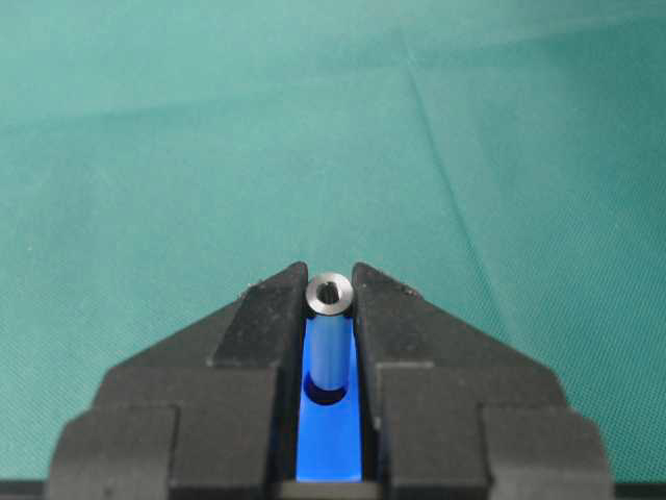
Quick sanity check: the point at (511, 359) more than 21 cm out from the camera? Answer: Nope
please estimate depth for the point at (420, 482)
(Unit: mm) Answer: 80
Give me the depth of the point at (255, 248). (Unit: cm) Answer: 28.4
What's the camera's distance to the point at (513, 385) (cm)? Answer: 8.9
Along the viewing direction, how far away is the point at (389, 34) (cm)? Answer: 35.1
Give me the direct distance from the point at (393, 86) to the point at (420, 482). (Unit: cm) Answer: 27.6
